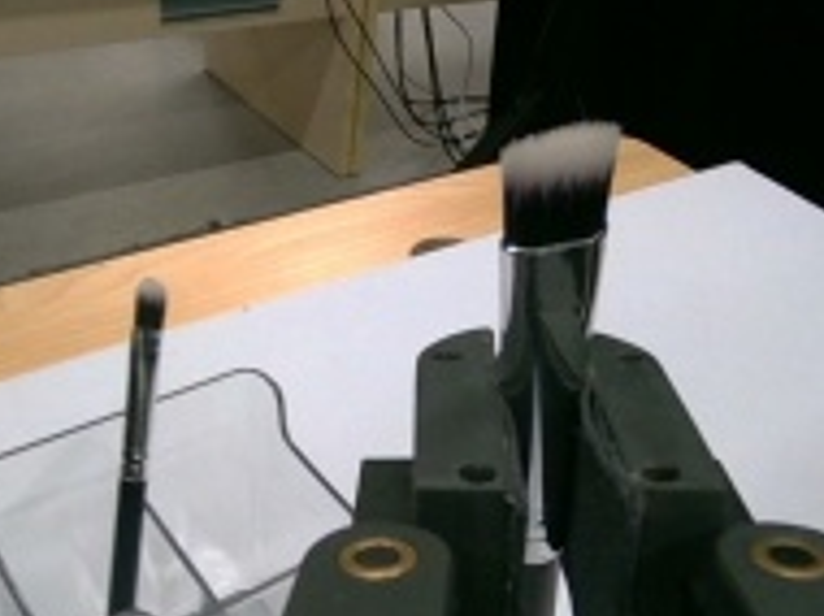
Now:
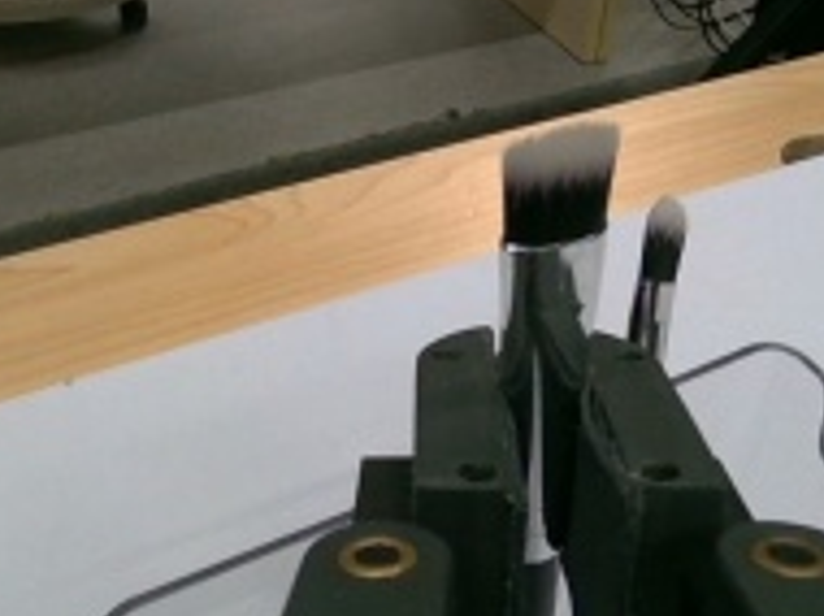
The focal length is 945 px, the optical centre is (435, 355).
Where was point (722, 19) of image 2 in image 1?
[462, 136]
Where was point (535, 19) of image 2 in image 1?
[293, 137]
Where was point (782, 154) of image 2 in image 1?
[411, 250]
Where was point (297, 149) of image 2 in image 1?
[58, 261]
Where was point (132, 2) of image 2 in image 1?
out of view
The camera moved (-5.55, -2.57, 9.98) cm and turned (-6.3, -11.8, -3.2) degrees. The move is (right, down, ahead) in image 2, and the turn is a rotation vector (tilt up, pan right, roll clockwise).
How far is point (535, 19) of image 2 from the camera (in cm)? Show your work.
In image 1: (293, 137)
Lens distortion: small
Without the rotation = (293, 137) rotated by (6.3, 11.8, 3.2) degrees = (503, 24)
Disparity in x = 503 - 535 = -32 px
Pixels from centre = 503 - 435 = 68 px
Depth = (focal length * move right - pixels from centre * move ahead) / disparity = (945 * (-5.55) - 68 * 9.98) / (-32) = (-5244.75 - 678.64) / (-32) = -5923.39 / (-32) = 185.1 cm
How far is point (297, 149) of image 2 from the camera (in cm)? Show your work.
In image 1: (58, 261)
Lens distortion: small
Without the rotation = (58, 261) rotated by (6.3, 11.8, 3.2) degrees = (273, 148)
Disparity in x = 273 - 297 = -24 px
Pixels from centre = 273 - 435 = -162 px
Depth = (focal length * move right - pixels from centre * move ahead) / disparity = (945 * (-5.55) - (-162) * 9.98) / (-24) = (-5244.75 - (-1616.76)) / (-24) = -3627.99 / (-24) = 151.2 cm
